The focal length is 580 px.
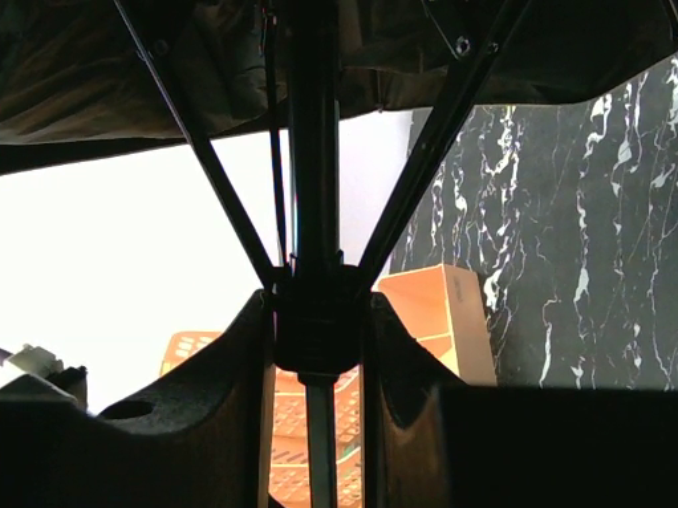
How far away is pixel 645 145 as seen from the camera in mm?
430

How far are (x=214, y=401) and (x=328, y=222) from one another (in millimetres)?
55

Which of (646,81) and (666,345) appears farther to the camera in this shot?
(646,81)

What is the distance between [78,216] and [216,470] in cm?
74.5

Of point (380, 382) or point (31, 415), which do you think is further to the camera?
point (380, 382)

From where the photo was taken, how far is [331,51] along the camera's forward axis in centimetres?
11.0

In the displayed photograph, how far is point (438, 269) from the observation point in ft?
1.97

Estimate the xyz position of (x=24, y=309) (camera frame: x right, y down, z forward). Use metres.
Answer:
(-0.379, 0.067, 0.702)

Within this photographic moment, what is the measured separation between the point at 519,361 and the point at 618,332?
112mm

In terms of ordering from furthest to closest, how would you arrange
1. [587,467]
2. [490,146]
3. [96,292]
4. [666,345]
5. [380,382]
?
1. [96,292]
2. [490,146]
3. [666,345]
4. [380,382]
5. [587,467]

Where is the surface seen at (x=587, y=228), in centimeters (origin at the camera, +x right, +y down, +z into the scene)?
(20.5, -2.1, 46.9)

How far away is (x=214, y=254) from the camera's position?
0.79 meters

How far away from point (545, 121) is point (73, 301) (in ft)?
1.94

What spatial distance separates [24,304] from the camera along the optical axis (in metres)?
0.70

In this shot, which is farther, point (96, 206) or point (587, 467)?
point (96, 206)

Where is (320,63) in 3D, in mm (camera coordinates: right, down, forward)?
(-4, -37, 110)

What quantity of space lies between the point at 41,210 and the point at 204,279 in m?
0.22

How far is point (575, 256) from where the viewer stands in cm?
47.5

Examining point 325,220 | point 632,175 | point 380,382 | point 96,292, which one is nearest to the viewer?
point 380,382

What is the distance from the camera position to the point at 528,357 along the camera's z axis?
0.50 m

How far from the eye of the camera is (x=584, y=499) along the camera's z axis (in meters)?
0.03

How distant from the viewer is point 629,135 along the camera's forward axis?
448 mm

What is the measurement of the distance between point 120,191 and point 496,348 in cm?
52.0
